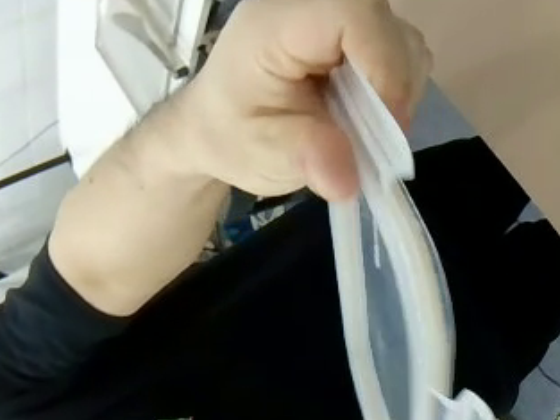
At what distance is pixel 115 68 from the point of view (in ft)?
4.366

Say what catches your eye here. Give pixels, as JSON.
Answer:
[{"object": "clear lid", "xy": [398, 335]}]

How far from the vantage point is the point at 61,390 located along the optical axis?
560 millimetres

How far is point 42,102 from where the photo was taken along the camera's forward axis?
248.8 cm

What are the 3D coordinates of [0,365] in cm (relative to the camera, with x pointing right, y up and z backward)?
(-25.7, -13.7, -54.3)

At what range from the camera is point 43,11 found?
215.4 cm

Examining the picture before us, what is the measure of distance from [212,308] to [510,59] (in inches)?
14.67

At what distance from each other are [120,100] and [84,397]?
0.929 metres

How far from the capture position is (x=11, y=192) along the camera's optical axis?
278.6 cm

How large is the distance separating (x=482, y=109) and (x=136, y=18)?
2.427ft

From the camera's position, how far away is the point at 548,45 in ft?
1.651

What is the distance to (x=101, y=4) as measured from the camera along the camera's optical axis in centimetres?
127.7

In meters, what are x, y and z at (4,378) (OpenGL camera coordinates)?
(-0.255, -0.149, -0.544)

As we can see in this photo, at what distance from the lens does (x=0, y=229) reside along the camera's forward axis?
2.928 m

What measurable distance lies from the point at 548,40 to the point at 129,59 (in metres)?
0.918
